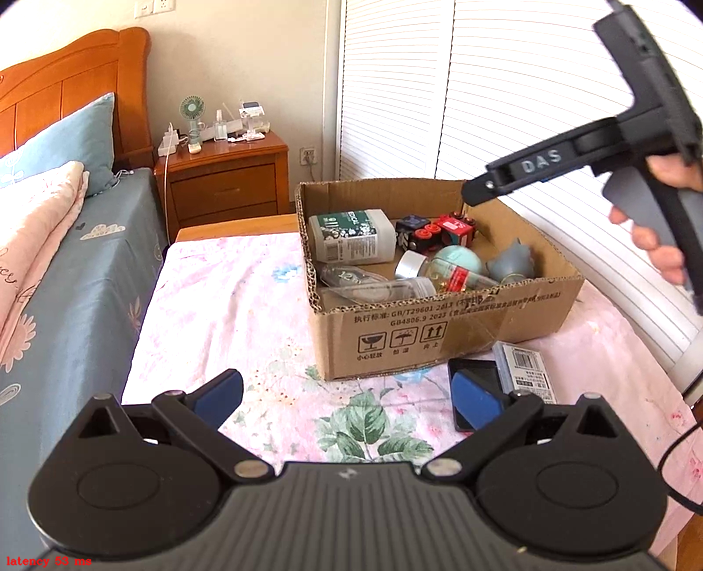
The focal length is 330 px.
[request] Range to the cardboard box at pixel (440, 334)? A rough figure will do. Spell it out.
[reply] Twenty-four centimetres.
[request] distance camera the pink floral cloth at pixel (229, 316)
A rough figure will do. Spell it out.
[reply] Thirty centimetres.
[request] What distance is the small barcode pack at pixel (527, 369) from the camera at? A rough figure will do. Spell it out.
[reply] Twenty-four centimetres.
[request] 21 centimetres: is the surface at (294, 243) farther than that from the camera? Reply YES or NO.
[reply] YES.
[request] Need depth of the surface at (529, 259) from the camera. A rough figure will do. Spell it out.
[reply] Twenty-eight centimetres.
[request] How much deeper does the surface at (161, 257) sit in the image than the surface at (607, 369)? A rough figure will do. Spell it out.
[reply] Sixty-six centimetres.
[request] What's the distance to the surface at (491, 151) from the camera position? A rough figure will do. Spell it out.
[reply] Sixty-two centimetres.
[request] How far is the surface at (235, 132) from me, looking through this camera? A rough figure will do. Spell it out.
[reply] One hundred fourteen centimetres.
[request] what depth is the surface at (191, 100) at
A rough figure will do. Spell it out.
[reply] Ninety-five centimetres.
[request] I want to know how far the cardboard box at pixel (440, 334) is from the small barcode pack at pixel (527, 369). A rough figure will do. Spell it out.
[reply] Nine centimetres.
